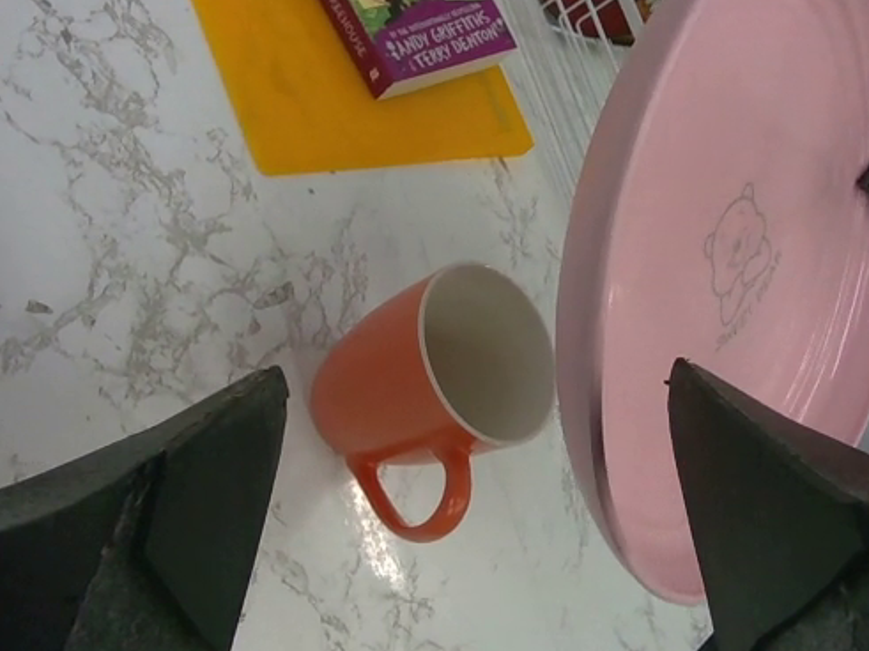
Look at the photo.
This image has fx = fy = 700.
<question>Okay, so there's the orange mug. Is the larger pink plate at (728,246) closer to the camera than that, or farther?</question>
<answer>closer</answer>
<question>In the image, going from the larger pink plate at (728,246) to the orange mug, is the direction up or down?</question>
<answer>down</answer>
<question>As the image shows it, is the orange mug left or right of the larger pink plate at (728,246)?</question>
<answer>left</answer>
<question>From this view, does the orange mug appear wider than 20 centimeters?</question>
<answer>no</answer>
